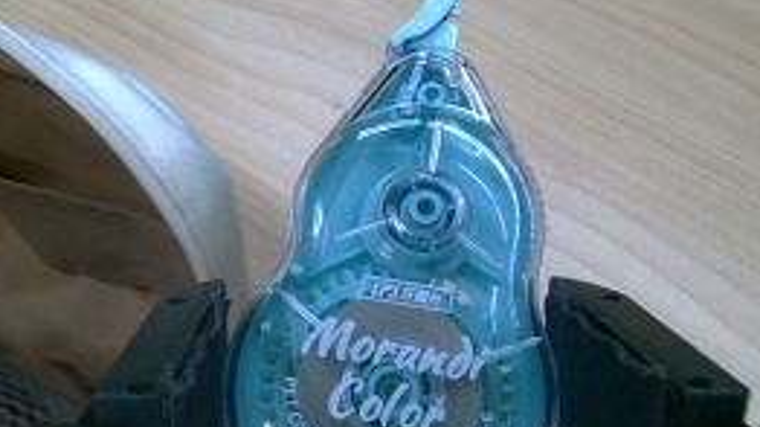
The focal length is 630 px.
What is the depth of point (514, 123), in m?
0.24
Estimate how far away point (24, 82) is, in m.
0.15
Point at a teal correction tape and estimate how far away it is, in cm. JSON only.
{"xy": [390, 411], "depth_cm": 8.2}
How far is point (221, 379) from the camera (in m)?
0.09
